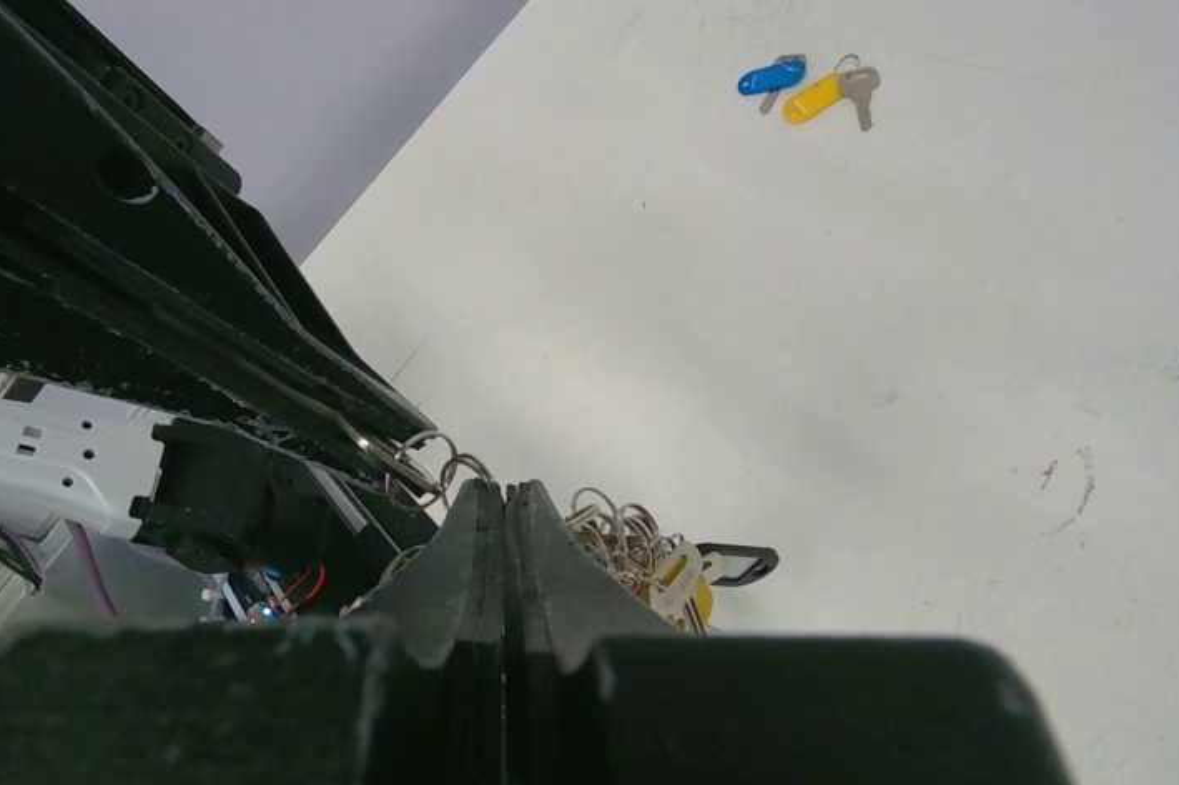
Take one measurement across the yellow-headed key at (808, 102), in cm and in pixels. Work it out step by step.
Physical size ≈ 4.1 cm
Edge pixels: (785, 118), (838, 84)
Size in pixels = √((838 - 785)² + (118 - 84)²) = 63 px
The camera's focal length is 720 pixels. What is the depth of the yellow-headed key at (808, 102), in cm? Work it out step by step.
Depth = focal length · physical size / size in pixels = 720 · 4.1 / 63 = 46.9 cm
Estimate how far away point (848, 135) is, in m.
0.470
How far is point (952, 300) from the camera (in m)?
0.394
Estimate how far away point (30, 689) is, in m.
0.031
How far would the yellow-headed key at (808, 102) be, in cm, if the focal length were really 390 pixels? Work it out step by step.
Depth = focal length · physical size / size in pixels = 390 · 4.1 / 63 = 25.4 cm
